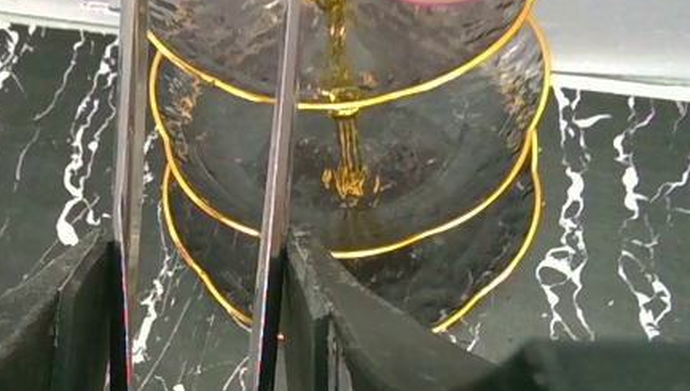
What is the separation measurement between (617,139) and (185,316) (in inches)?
12.10

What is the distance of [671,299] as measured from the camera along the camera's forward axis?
44.5 cm

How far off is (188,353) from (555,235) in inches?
9.61

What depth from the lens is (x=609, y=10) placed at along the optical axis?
0.461 m

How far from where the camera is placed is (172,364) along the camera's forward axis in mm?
435

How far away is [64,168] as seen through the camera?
493 millimetres

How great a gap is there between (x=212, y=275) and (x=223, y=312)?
25mm

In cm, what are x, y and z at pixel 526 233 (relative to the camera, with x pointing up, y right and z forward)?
(-2.3, 10.9, 44.9)

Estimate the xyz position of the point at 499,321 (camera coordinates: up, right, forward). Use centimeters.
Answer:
(-7.6, 9.1, 44.3)

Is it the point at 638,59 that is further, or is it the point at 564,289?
the point at 638,59

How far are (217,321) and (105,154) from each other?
15.5 centimetres

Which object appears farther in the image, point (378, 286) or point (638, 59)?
point (638, 59)

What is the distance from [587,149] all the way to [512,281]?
0.106 meters

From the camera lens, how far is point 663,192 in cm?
47.2

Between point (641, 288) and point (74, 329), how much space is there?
1.349 ft

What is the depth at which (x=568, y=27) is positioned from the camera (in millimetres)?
484

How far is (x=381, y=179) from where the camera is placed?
341 millimetres

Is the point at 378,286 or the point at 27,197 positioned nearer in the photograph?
the point at 378,286

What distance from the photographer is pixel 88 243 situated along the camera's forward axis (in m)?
0.127

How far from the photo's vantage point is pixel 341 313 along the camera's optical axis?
0.096 metres

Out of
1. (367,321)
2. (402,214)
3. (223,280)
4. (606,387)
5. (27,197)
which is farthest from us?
(27,197)

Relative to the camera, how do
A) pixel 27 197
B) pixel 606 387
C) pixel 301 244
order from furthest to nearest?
pixel 27 197, pixel 301 244, pixel 606 387

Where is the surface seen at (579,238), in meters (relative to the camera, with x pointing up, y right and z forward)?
(-0.026, 0.143, 0.462)
